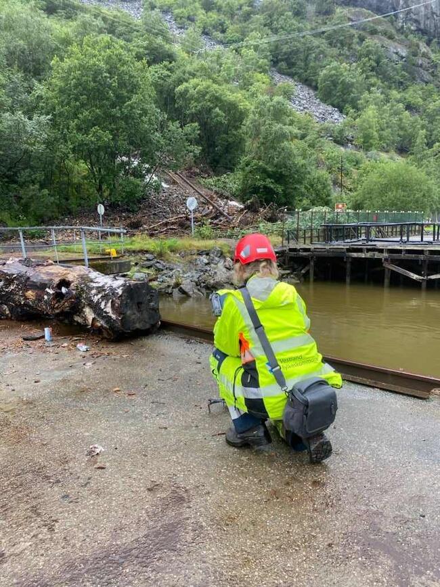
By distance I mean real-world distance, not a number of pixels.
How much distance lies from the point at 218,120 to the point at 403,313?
31.4 m

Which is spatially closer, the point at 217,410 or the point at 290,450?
the point at 290,450

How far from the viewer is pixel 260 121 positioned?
34000mm

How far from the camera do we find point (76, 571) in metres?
1.96

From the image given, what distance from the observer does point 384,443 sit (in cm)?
319

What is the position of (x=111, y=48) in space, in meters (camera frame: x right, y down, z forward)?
(-6.21, -14.01, 21.89)

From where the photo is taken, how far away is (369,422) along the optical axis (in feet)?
11.7

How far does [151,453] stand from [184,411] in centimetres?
81

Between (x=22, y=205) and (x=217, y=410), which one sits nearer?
(x=217, y=410)

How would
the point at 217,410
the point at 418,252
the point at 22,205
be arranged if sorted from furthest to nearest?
the point at 22,205 > the point at 418,252 > the point at 217,410

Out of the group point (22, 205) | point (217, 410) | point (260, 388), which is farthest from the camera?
point (22, 205)

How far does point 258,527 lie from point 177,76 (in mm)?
46354

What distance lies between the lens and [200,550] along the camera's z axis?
6.79ft

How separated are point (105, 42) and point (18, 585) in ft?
85.3

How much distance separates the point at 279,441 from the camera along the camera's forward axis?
3.17m

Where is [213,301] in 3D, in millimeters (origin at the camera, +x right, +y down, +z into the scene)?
(-52, 66, 3094)

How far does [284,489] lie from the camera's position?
259 cm

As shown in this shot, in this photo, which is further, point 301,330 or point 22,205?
point 22,205

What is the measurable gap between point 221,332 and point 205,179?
34.6 m

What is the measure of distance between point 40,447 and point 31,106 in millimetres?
23956

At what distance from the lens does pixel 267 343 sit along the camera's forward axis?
2.59 meters

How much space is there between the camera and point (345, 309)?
13.0m

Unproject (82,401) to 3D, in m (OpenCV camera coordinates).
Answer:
(-1.45, 1.14, 4.04)
